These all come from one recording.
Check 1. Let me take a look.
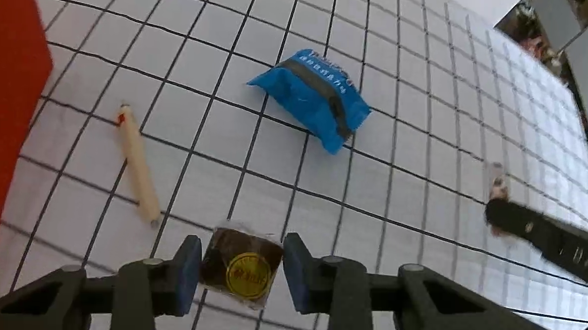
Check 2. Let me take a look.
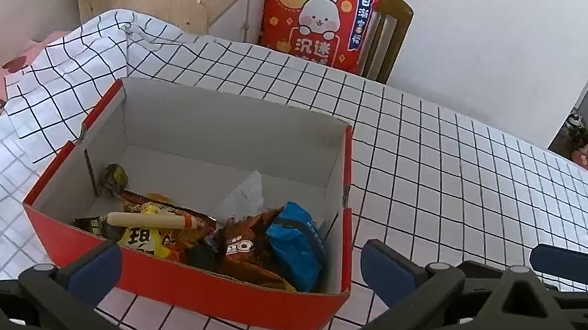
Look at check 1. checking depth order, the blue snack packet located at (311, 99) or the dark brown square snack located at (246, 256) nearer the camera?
The dark brown square snack is in front.
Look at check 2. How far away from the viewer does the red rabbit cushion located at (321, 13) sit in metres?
The depth is 1.05 m.
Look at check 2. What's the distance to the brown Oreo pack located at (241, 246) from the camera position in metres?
Maybe 0.31 m.
